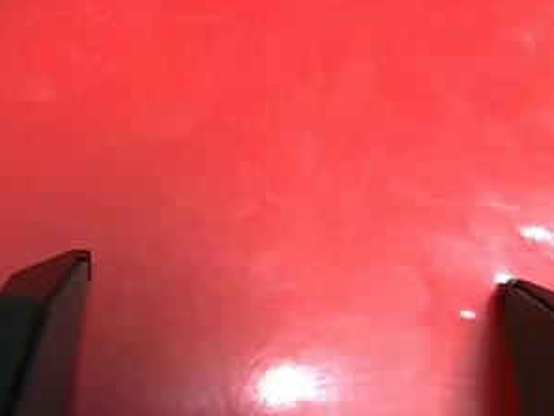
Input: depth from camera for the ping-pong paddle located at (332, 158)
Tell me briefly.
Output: It's 14.1 centimetres away.
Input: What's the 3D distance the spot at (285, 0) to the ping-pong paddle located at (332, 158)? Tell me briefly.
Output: approx 3.6 centimetres
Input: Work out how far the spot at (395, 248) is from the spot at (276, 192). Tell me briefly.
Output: Roughly 2.4 centimetres in a straight line.
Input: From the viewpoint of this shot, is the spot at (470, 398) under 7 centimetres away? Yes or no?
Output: no
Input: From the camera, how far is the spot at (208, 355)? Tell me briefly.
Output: 12.5 centimetres, roughly.
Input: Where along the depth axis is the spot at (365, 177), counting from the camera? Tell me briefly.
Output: 14.0 centimetres.
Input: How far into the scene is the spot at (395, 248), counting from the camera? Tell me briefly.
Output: 13.5 centimetres from the camera.
